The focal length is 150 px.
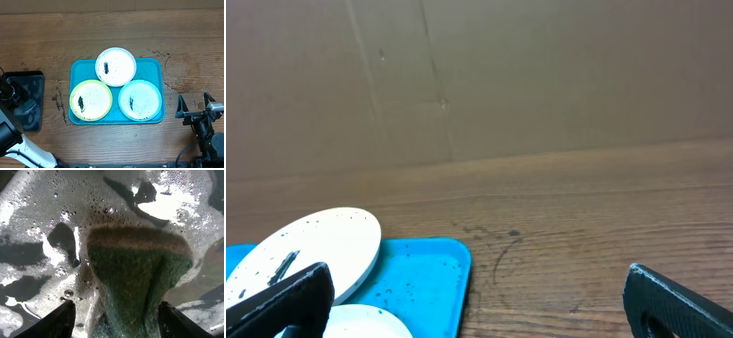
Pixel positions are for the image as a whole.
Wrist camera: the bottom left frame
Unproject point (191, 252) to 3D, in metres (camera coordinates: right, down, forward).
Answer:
(0.049, -0.001, 0.091)

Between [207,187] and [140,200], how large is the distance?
0.033 m

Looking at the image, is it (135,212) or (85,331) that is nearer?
(135,212)

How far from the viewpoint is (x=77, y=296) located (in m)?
0.107

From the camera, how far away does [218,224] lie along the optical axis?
82 millimetres

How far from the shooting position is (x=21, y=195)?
0.075m

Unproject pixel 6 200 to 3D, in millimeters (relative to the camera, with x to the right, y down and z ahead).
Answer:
(-52, -27, 76)

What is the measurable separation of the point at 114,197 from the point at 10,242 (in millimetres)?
64

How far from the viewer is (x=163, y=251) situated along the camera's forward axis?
0.284ft

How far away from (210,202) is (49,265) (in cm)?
9.8

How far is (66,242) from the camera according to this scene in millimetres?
89

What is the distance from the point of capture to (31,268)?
96mm

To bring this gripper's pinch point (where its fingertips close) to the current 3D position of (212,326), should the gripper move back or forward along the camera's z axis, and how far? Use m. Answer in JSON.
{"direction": "forward", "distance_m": 0.024}

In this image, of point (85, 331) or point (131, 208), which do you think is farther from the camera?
point (85, 331)

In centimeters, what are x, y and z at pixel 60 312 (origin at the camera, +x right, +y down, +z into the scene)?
(-2.6, 2.9, 7.6)

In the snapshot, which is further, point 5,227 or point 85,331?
point 85,331

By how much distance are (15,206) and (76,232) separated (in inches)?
1.27

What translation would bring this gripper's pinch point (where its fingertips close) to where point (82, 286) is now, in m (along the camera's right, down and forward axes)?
(-0.022, -0.012, 0.008)

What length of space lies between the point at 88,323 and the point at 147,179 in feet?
0.352

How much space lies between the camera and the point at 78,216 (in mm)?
83

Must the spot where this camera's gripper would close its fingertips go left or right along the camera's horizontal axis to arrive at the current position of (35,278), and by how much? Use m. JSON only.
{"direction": "left", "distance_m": 0.052}

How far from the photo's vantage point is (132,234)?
86 mm

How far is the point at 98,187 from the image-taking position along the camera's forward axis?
7.6 centimetres

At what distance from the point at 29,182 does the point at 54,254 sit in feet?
0.131

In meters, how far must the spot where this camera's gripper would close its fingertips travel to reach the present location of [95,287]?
0.020
